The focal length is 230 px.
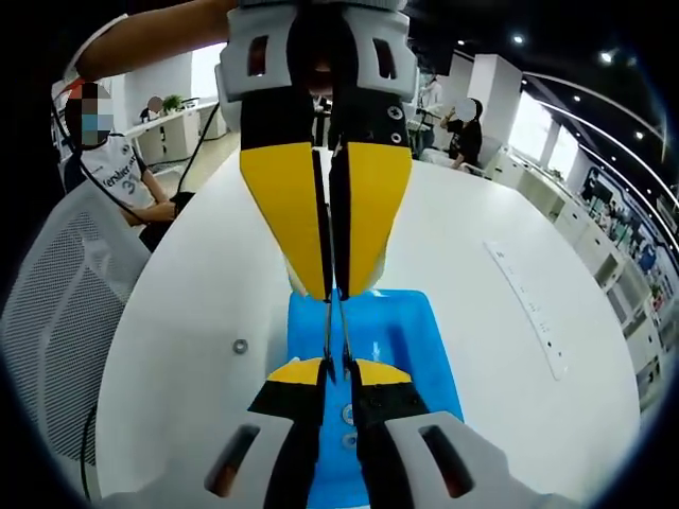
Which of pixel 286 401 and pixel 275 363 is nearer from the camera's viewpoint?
pixel 286 401

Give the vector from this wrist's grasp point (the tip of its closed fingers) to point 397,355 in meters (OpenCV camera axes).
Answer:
(0.049, 0.033, 0.072)

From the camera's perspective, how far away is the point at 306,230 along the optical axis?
0.195 ft

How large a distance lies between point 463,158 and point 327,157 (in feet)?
5.57

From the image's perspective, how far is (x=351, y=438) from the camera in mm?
135

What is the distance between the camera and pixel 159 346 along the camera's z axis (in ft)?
0.52

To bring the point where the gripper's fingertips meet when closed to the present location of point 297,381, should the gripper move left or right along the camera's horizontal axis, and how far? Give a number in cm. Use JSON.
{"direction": "left", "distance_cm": 2.2}

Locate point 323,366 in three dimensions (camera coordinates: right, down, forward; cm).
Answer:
(-0.9, 5.1, 9.7)

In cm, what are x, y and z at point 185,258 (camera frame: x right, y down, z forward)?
(-21.2, 0.1, 25.0)

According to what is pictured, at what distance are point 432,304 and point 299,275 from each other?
9.14 inches

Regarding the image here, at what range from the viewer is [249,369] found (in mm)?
170

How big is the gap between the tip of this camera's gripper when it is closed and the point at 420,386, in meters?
0.09

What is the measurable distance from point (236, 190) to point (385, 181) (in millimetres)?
413

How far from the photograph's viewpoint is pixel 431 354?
16.3 cm

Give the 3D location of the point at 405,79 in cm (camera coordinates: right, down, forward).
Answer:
(2.3, -6.4, 5.9)

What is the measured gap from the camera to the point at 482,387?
0.17 m

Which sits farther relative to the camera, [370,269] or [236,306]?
[236,306]

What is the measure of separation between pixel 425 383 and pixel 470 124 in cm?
217.1

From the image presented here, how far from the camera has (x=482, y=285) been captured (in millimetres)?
289

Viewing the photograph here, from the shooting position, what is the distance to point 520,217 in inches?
20.96

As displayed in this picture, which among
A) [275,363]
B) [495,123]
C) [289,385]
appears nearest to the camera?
[289,385]

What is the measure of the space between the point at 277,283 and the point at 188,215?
231 mm

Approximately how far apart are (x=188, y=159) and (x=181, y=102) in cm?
125.3

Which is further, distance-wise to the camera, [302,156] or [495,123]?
[495,123]

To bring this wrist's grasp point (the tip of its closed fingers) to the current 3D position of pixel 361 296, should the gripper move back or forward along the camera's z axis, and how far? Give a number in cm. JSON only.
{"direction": "forward", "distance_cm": 6.0}

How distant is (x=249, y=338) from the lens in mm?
192

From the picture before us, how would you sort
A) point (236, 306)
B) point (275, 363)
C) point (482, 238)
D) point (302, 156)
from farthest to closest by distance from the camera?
point (482, 238) → point (236, 306) → point (275, 363) → point (302, 156)
